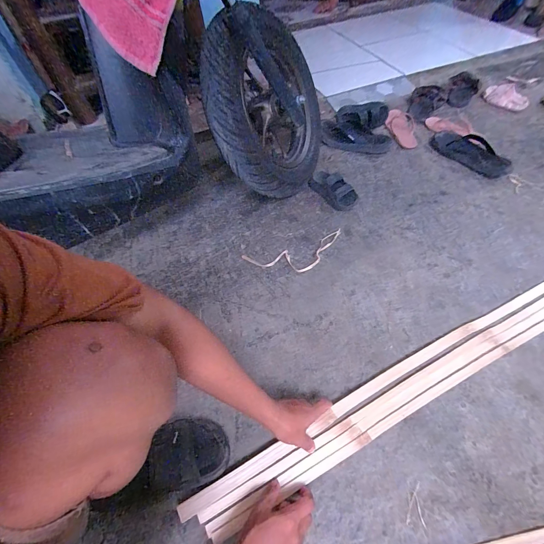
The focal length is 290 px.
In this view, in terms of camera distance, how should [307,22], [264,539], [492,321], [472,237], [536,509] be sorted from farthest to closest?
1. [307,22]
2. [472,237]
3. [492,321]
4. [536,509]
5. [264,539]

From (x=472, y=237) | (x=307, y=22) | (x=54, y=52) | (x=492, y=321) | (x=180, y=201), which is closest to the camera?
(x=492, y=321)

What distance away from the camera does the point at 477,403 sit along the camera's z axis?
0.569 meters

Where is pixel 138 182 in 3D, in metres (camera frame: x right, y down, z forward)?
(-0.273, -0.182, 0.622)

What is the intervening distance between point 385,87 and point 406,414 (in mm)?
1307

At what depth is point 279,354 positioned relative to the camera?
661 millimetres

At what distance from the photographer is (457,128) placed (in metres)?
1.158

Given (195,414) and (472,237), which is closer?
(195,414)

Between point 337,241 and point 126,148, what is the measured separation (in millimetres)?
574

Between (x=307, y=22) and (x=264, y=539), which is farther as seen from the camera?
(x=307, y=22)

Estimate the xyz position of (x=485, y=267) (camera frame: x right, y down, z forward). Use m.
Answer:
(0.584, -0.011, 0.776)

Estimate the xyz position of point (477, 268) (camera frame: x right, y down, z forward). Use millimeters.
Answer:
(559, -7, 775)

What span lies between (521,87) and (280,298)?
1.448 m

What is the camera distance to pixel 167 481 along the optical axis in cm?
50.8

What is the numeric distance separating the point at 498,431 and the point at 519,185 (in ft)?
2.683

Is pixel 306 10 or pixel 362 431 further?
pixel 306 10

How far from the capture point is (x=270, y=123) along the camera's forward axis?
899mm

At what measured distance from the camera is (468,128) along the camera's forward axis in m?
1.160

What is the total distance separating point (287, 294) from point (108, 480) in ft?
1.859

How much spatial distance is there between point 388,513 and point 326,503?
0.106 metres

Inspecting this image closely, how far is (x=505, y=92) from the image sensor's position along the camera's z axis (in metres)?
1.240

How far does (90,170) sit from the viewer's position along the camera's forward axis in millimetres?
587

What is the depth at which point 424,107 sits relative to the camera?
1.219m
